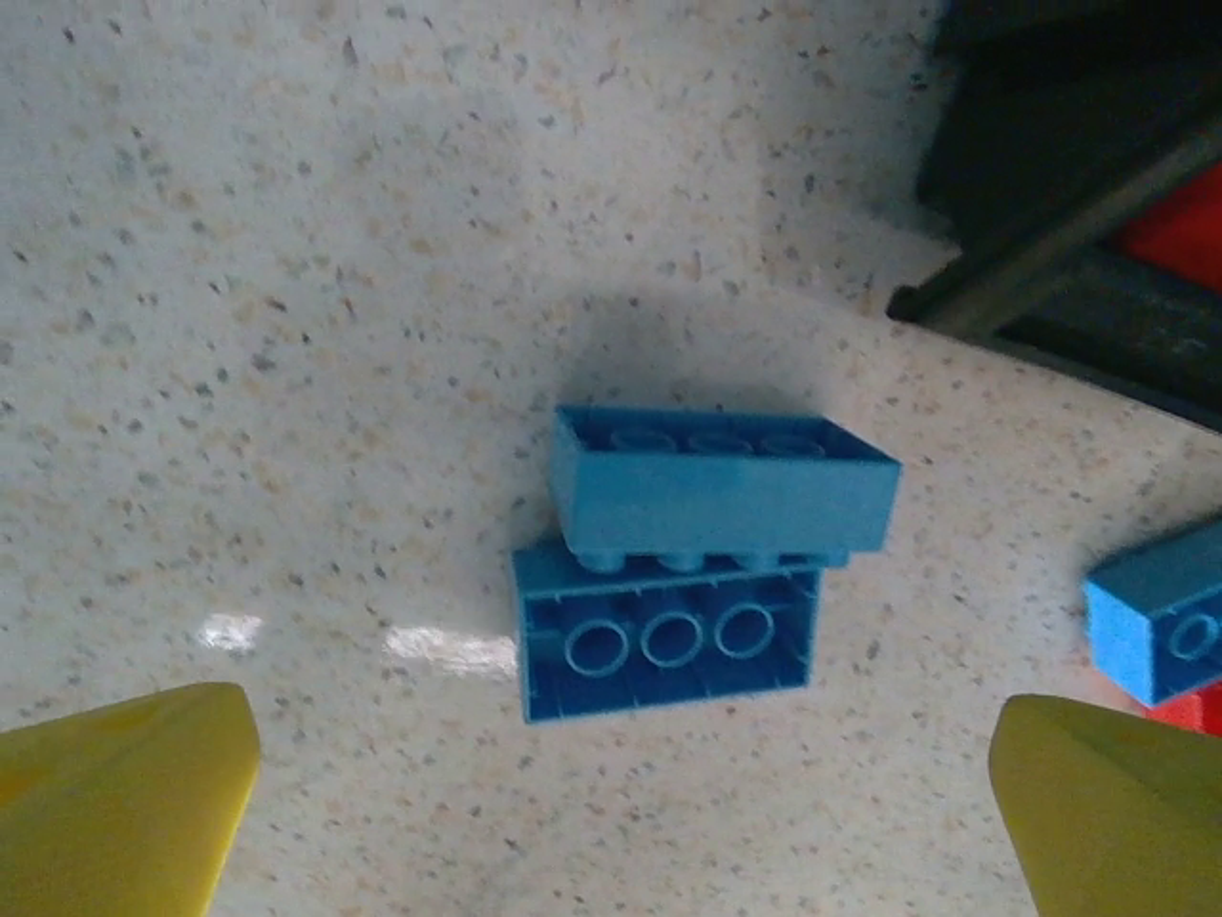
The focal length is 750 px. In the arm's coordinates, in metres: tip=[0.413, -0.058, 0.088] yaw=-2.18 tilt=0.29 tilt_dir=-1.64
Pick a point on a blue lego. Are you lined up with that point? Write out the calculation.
Blue lego: at (1165, 612)
Going straight down, the gripper lands at: (538, 506)
Offset right in the picture ≈ 0.149 m
Offset up in the picture ≈ -0.032 m
Picture right, in the arm's axes = (cos(yaw), sin(yaw)) = (cos(-2.18), sin(-2.18)) = (-0.572, -0.820)
Picture up, in the arm's axes = (-sin(yaw), cos(yaw)) = (0.820, -0.572)
Move = offset right × picture right + offset up × picture up = 0.149 × (-0.572, -0.820) + (-0.032) × (0.820, -0.572) = (-0.111, -0.104) m
New position = tip + move = (0.413, -0.058) + (-0.111, -0.104) = (0.302, -0.162) m
Distance to move = √((-0.111)² + (-0.104)²) = 0.152 m
Lined up (within 0.02 m)? 0.152 ≥ 0.02, so no
